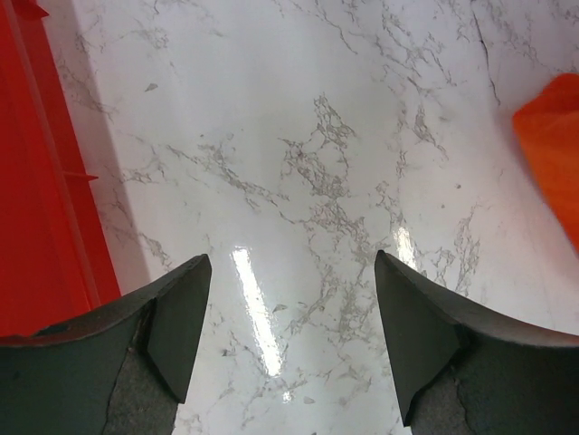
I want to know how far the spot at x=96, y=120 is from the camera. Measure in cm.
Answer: About 31.6 centimeters from the camera.
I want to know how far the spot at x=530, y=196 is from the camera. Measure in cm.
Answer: About 32.0 centimeters from the camera.
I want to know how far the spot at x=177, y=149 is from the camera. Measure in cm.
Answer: About 31.7 centimeters from the camera.
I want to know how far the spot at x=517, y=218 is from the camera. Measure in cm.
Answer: About 32.0 centimeters from the camera.
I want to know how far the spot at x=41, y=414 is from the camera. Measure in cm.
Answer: About 5.6 centimeters from the camera.
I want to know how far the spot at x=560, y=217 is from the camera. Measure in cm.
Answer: About 31.6 centimeters from the camera.
